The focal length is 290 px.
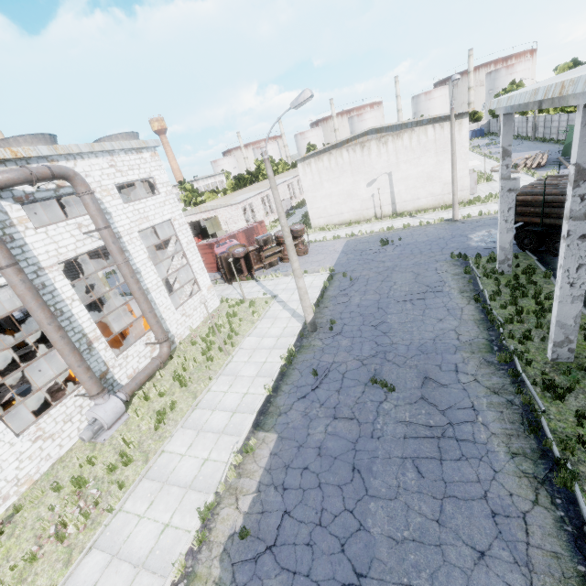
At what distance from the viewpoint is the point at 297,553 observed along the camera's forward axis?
275 inches

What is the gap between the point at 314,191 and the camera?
1305 inches

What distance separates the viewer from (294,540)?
7.24 meters

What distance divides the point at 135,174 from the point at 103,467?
46.9ft

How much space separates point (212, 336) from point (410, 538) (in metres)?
13.8

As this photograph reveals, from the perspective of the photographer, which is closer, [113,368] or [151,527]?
[151,527]

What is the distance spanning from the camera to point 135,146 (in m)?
16.1

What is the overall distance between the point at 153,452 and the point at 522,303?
1651cm

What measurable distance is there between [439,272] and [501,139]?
7.13 metres

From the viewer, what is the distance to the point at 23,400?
11.1 meters

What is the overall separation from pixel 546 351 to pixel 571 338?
1179mm

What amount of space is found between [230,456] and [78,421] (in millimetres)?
7792

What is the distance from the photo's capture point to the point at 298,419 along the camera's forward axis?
10.5m

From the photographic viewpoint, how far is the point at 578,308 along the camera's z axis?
8922 mm

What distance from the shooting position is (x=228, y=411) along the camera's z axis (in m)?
11.8

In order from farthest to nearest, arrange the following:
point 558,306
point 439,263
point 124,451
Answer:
point 439,263
point 124,451
point 558,306

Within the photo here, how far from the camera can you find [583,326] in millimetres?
10711

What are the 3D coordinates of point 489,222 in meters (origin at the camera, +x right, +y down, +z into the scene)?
(15.33, -5.54, 22.88)

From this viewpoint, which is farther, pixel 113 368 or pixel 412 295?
pixel 412 295

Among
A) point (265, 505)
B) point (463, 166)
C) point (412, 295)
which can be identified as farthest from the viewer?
point (463, 166)

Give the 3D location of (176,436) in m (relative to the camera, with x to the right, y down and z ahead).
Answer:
(-4.48, 5.50, 11.24)

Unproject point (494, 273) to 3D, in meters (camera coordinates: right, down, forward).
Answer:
(10.87, -1.06, 15.77)

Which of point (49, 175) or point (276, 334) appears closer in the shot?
point (49, 175)
